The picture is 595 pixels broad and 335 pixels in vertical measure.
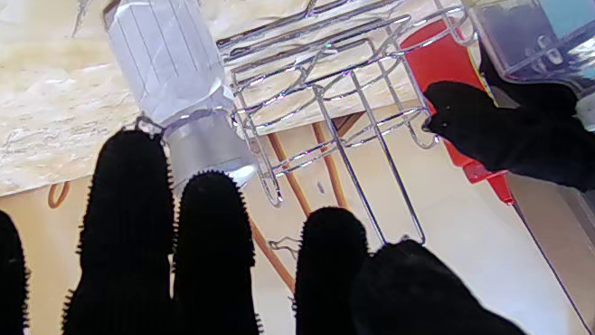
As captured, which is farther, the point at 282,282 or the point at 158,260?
the point at 282,282

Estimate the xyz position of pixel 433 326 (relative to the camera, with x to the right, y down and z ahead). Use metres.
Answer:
(0.020, 0.024, 0.074)

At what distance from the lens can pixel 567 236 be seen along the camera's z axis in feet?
2.53

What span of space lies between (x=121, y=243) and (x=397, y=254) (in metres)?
0.05

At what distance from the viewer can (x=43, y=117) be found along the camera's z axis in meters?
0.27

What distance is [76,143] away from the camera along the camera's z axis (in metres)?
0.33

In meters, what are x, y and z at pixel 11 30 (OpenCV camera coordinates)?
(-0.117, -0.056, 0.194)

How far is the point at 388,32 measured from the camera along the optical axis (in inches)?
15.66

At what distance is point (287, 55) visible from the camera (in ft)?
1.13

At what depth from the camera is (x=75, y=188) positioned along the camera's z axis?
1.349ft

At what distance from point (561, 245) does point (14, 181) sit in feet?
2.36

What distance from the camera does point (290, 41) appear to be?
1.078 ft

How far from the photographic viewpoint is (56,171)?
367mm

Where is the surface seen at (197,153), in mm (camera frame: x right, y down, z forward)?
(-41, -5, 197)

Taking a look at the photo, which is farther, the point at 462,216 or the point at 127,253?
the point at 462,216

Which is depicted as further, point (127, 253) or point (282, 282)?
point (282, 282)

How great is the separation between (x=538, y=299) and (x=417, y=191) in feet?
0.71

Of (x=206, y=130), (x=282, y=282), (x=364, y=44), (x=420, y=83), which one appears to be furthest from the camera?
(x=282, y=282)

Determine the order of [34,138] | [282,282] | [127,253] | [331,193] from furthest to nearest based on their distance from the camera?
[331,193]
[282,282]
[34,138]
[127,253]

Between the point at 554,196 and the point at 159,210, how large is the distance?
81.6cm

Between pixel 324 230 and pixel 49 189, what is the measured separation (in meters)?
0.36

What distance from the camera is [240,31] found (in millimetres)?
286

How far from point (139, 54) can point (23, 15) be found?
4.7 centimetres
